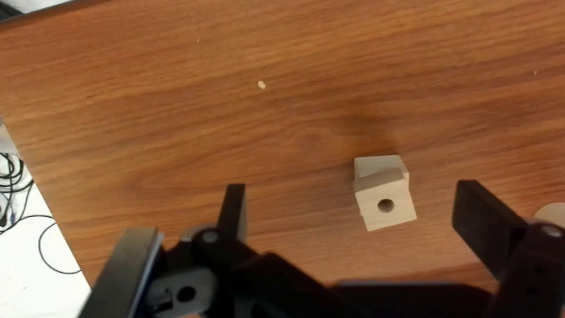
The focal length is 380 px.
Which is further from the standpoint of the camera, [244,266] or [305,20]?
[305,20]

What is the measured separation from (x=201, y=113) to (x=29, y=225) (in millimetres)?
1201

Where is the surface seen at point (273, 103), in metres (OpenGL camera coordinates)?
(-0.006, 0.036, -0.249)

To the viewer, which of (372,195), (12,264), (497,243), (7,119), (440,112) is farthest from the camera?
(12,264)

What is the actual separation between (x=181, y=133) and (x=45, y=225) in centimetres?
114.7

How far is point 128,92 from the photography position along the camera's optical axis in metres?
0.257

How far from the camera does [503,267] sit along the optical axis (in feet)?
0.420

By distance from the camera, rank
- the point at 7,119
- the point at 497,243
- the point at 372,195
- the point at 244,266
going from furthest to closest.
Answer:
1. the point at 7,119
2. the point at 372,195
3. the point at 497,243
4. the point at 244,266

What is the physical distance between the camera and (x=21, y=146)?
0.282 meters

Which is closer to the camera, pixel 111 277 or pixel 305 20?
pixel 111 277

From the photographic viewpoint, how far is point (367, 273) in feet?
0.974

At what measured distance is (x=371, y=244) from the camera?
11.26 inches

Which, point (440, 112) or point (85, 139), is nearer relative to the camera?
point (440, 112)

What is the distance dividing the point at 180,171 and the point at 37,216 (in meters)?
1.129

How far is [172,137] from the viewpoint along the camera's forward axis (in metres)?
0.267

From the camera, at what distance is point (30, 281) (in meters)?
1.283

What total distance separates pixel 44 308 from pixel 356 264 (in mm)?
1416

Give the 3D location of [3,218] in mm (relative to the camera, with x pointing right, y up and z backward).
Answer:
(-854, -182, -1192)

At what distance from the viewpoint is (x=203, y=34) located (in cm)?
23.7

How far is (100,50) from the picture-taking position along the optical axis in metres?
0.247

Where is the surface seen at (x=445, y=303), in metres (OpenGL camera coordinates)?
(0.038, -0.033, -0.089)

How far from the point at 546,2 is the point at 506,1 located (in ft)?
0.072

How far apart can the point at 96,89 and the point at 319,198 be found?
16.9 cm
